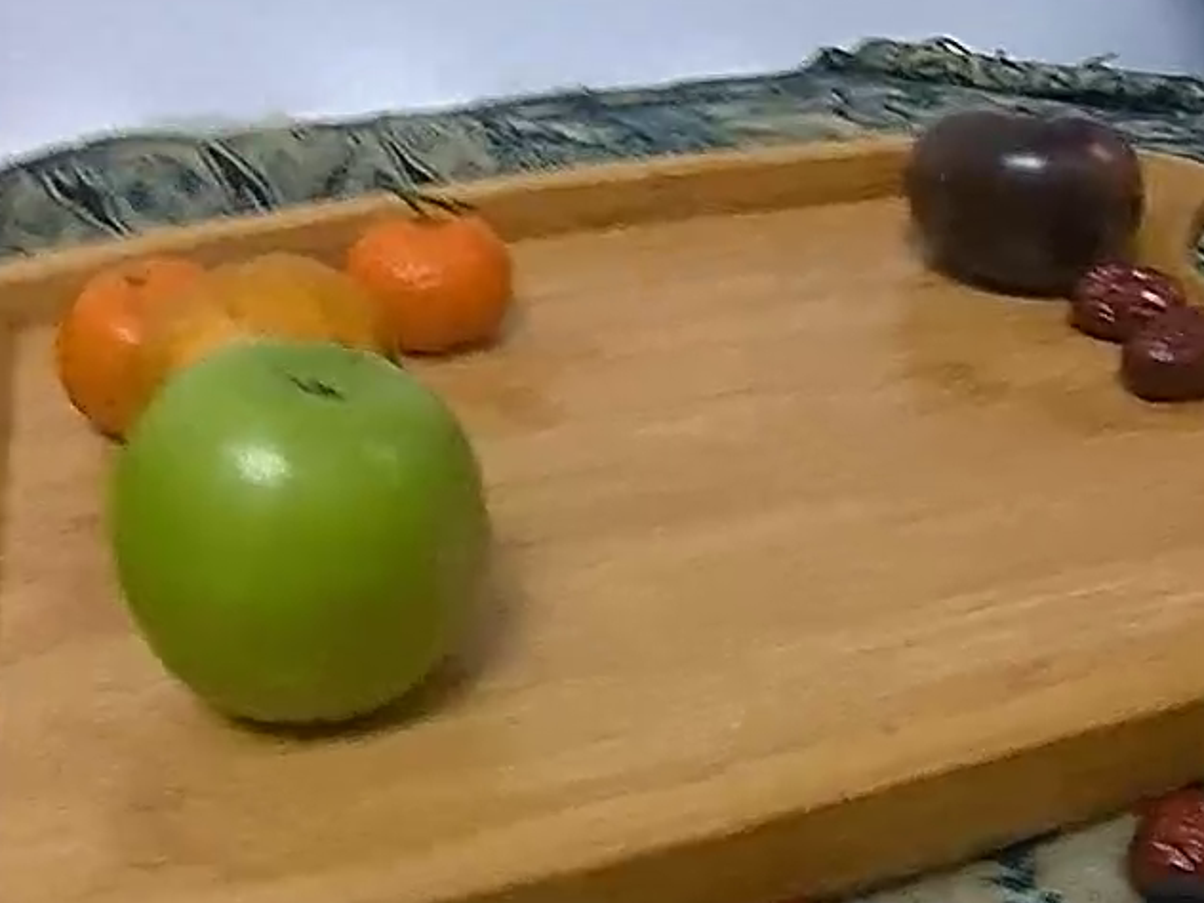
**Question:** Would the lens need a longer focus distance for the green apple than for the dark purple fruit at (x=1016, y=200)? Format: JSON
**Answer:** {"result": "no"}

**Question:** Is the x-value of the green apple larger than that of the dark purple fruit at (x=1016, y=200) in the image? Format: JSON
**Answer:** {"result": "no"}

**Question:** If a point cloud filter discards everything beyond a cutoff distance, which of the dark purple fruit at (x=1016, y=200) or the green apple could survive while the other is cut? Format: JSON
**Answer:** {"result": "the green apple"}

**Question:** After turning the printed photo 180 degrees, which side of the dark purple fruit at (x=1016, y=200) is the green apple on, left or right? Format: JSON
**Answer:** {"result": "right"}

